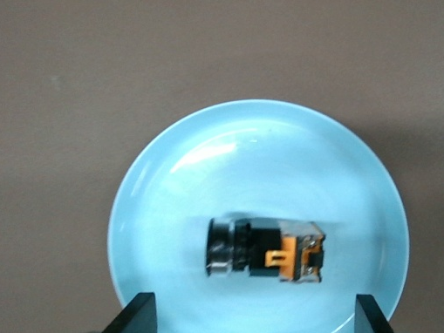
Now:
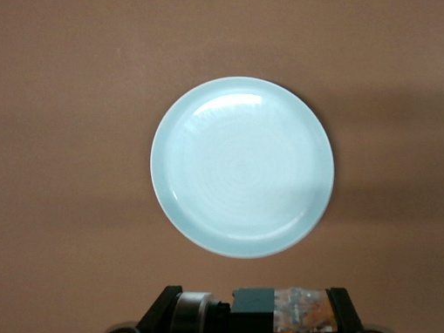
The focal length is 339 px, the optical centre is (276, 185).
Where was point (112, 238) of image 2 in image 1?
out of view
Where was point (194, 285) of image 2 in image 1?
out of view
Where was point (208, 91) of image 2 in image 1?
[195, 128]
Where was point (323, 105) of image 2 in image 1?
[374, 134]
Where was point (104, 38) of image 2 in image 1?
[32, 64]
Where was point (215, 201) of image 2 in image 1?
[218, 299]
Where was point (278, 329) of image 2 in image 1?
moved
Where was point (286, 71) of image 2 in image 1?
[314, 89]
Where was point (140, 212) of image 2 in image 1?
[100, 325]
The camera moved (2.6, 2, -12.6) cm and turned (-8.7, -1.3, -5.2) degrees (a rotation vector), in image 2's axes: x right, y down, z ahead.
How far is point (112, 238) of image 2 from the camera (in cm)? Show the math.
In image 1: out of view, so can't triangulate
Estimated depth ≈ 38.8 cm
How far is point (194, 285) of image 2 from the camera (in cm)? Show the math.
In image 1: out of view, so can't triangulate
Estimated depth ≈ 39.7 cm
